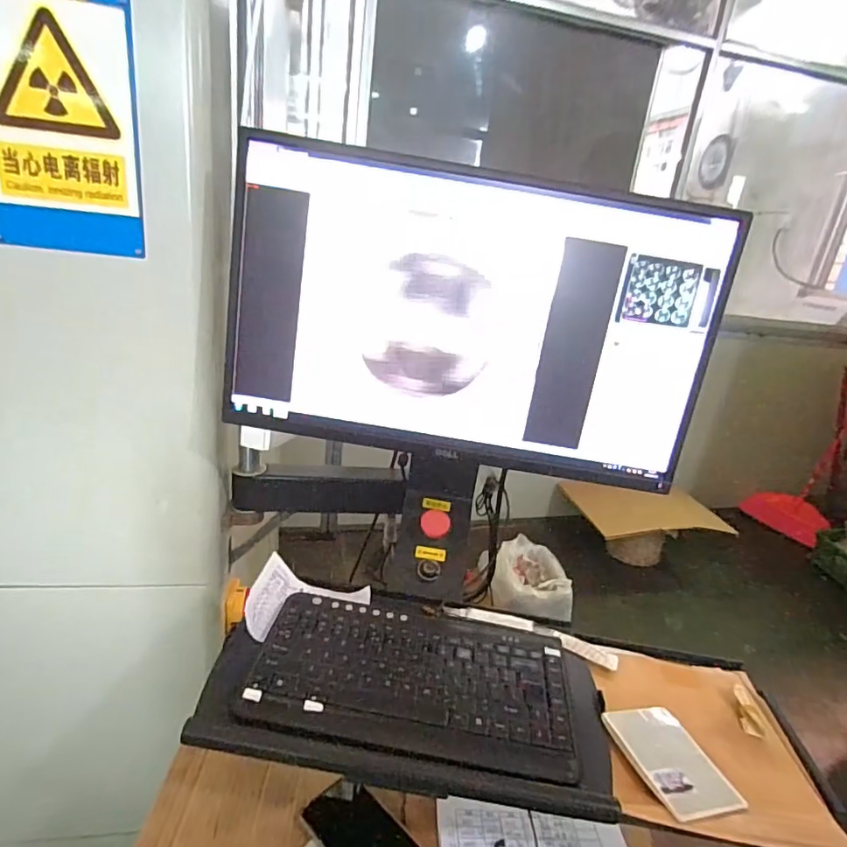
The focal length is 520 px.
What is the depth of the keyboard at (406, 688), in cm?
53.9
